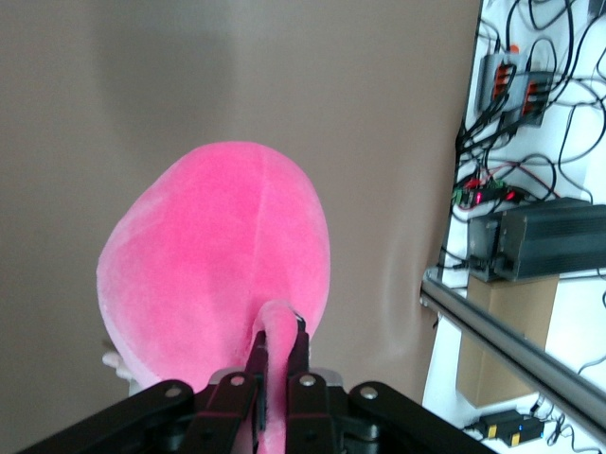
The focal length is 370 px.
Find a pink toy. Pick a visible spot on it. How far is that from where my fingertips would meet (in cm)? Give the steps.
Where the fingertips would meet: pixel (282, 369), depth: about 16.4 cm
Pink toy: pixel (209, 262), depth: about 18.2 cm
Forward = object depth - fingertip depth = 18.2 - 16.4 = 1.8 cm
Right of the fingertips: about -3.7 cm
Down from the fingertips: about -4.7 cm
Total distance = sqrt(forward^2 + right^2 + down^2) = sqrt(1.8^2 + (-3.7)^2 + (-4.7)^2) = 6.2 cm
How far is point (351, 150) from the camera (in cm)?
62.5
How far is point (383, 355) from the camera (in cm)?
76.1
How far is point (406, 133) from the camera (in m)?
0.65
